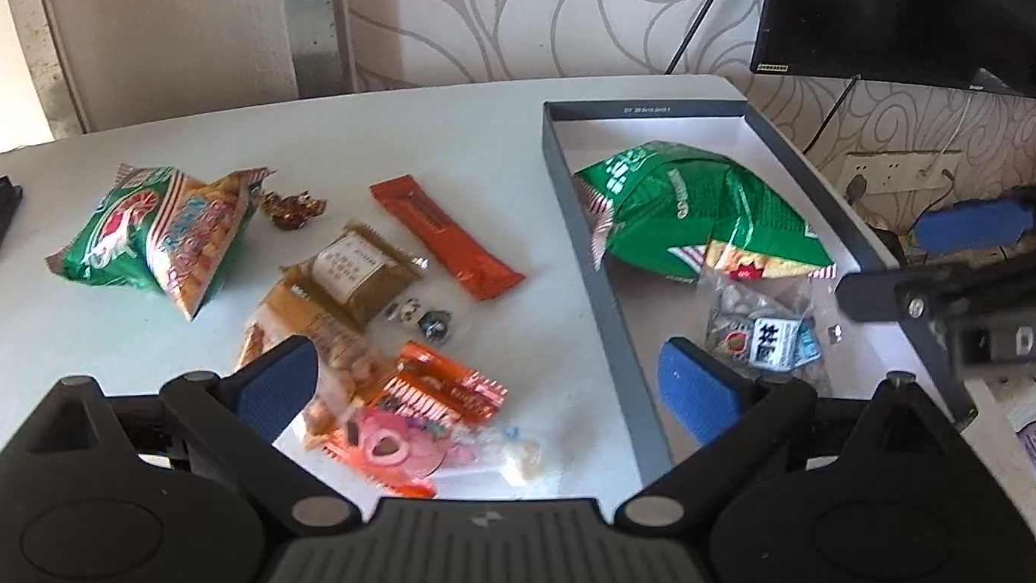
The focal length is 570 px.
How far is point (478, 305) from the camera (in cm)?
30.4
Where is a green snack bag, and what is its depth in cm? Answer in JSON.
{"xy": [672, 210], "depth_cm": 25.4}
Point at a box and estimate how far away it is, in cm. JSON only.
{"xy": [601, 132], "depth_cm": 40.8}
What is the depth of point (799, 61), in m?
0.567
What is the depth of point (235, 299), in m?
0.304
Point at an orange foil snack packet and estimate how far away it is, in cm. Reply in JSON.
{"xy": [484, 274], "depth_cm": 31.0}
